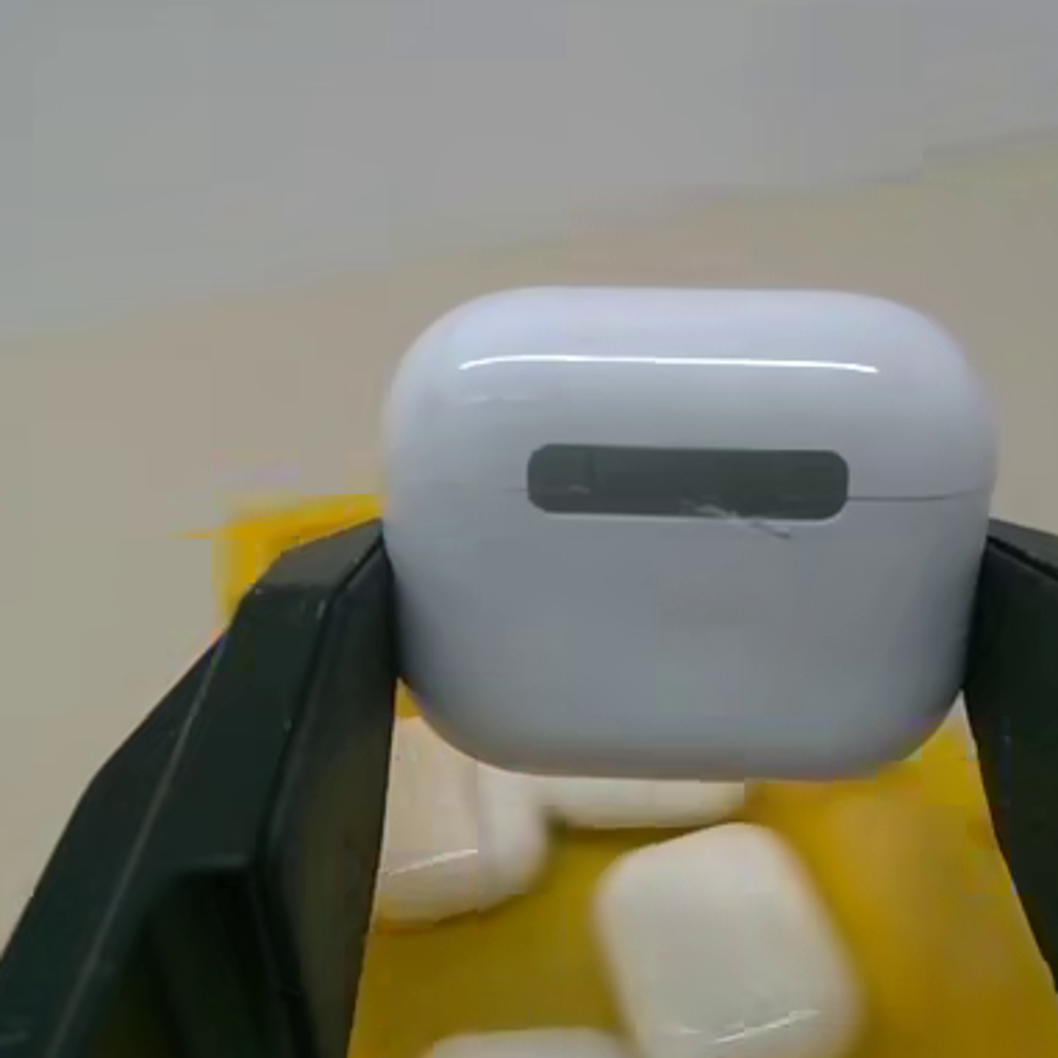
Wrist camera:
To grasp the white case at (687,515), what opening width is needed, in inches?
Looks like 1.8 inches.
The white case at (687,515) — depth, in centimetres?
Approximately 8.3 centimetres.
